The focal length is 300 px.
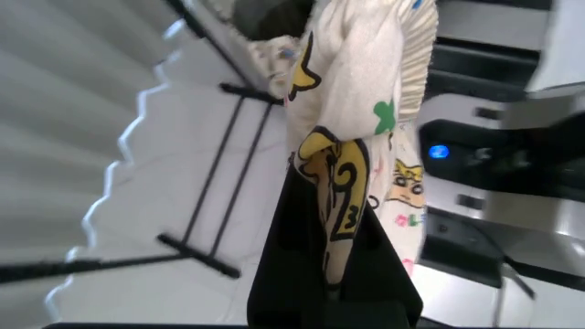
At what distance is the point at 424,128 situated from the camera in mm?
346

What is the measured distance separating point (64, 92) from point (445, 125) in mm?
1331

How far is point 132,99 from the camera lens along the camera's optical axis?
1423 millimetres

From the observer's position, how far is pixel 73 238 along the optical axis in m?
1.323

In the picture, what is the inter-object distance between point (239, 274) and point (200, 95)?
2.707 feet

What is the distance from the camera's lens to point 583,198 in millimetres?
252

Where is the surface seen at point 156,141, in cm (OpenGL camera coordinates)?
(-63.9, 12.1, -140.6)

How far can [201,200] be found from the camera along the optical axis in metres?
1.262

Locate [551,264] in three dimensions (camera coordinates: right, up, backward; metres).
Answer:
(0.253, -0.095, -0.285)

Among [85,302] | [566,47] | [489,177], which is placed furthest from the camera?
[85,302]

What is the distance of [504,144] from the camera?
1.051 ft

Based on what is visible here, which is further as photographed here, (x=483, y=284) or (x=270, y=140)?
(x=270, y=140)

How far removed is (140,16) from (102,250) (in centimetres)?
106.6

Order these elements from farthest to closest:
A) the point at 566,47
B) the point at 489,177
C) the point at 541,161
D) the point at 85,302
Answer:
the point at 85,302, the point at 566,47, the point at 489,177, the point at 541,161

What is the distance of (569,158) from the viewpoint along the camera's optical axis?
0.768 feet

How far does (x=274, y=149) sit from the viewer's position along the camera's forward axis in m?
1.222

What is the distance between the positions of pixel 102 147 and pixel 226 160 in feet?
1.901

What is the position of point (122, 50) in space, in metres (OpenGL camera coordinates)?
(-0.718, 0.496, -1.253)

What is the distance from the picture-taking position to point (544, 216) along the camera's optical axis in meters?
0.271

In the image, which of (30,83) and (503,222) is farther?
(30,83)

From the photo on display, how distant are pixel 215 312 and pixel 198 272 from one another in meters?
0.164

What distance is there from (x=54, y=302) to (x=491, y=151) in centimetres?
178.6

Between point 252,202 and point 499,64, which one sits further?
point 252,202
